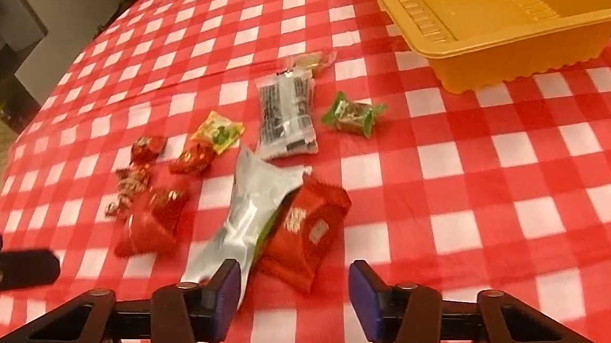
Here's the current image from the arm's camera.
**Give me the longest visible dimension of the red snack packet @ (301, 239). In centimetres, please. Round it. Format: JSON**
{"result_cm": 6}

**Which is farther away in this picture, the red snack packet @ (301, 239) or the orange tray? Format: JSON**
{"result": "orange tray"}

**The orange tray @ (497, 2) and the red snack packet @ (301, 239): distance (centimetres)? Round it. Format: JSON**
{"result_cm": 32}

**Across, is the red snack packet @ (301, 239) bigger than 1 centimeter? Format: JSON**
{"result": true}

